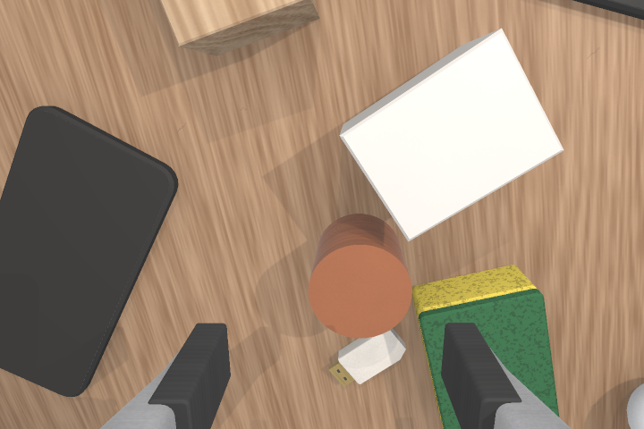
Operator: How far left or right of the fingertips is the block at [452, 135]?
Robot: Right 0.04 m.
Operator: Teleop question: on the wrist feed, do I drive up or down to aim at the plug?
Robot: Down.
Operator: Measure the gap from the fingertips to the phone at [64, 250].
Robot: About 0.17 m.
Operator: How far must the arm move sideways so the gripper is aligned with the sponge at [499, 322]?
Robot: Right 0.07 m.
